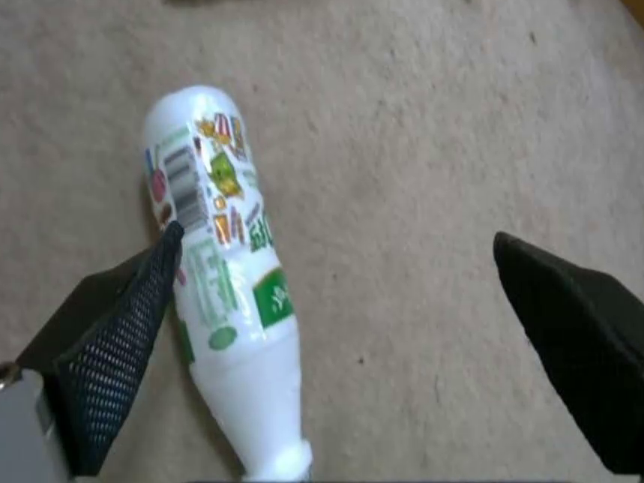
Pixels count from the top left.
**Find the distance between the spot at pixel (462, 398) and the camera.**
The camera is 23 cm from the spot at pixel (462, 398).

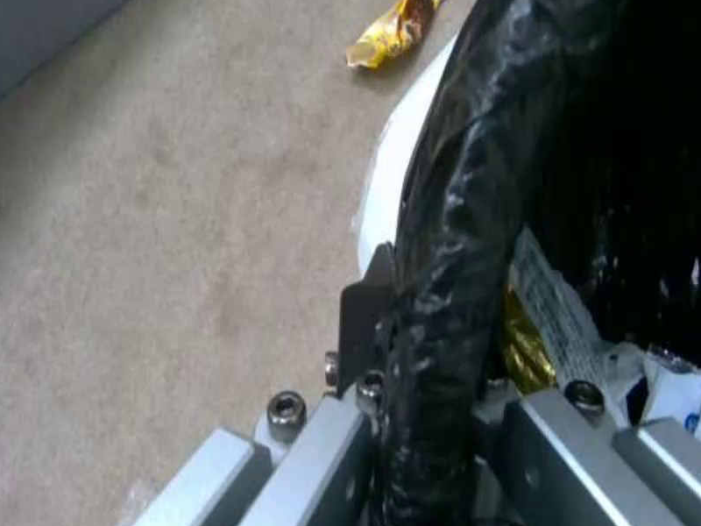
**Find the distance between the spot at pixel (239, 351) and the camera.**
The camera is 45 cm from the spot at pixel (239, 351).

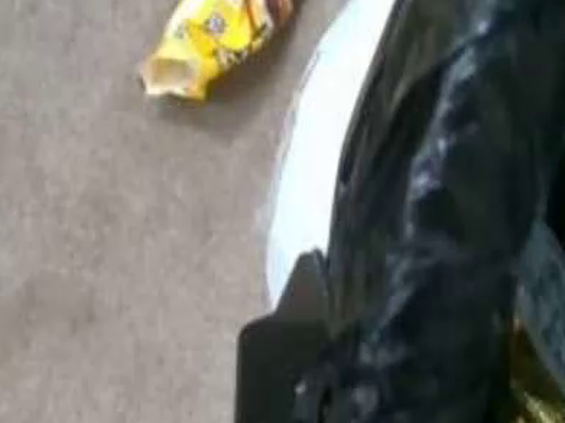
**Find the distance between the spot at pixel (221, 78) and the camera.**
The camera is 47 cm from the spot at pixel (221, 78).

